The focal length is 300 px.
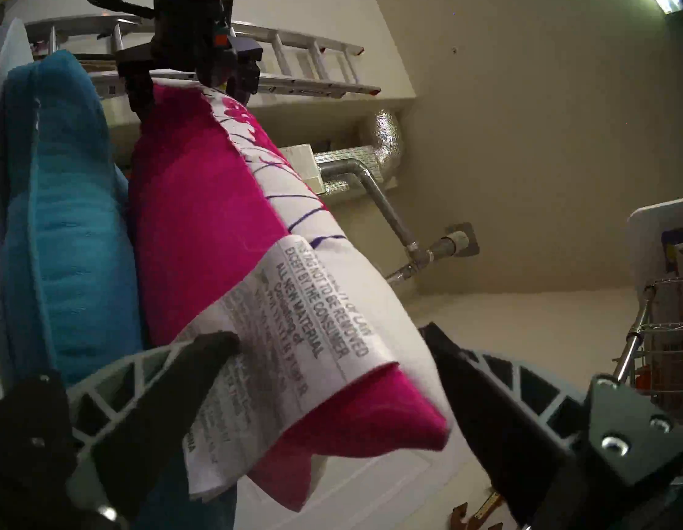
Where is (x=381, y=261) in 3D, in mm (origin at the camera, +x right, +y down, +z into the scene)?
(399, -39, 2942)

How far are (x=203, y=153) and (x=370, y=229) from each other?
8.998ft

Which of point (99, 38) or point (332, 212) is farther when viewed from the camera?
point (332, 212)

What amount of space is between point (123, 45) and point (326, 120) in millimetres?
1439

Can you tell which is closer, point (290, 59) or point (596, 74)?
point (596, 74)

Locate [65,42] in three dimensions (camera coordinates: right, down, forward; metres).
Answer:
(-1.440, -1.167, 1.088)

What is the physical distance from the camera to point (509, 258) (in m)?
2.23

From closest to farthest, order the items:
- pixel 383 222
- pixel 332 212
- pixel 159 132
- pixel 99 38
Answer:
pixel 159 132 → pixel 99 38 → pixel 332 212 → pixel 383 222

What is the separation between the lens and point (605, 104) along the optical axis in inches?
54.19

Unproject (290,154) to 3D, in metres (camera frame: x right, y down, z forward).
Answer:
(-0.316, -0.688, 1.814)

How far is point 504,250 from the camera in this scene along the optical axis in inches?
88.58

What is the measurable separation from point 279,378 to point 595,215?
2239mm

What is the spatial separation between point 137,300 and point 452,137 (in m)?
2.55

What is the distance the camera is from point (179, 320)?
143 millimetres

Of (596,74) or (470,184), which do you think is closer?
(596,74)

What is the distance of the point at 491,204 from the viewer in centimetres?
221.3

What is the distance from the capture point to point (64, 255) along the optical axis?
0.475 feet

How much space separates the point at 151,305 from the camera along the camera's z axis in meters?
0.17

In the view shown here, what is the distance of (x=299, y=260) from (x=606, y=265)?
229.2 centimetres

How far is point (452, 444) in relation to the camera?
1104 mm

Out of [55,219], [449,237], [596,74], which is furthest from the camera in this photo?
[449,237]

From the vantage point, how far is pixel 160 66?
0.24 metres

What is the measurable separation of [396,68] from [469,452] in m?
2.68
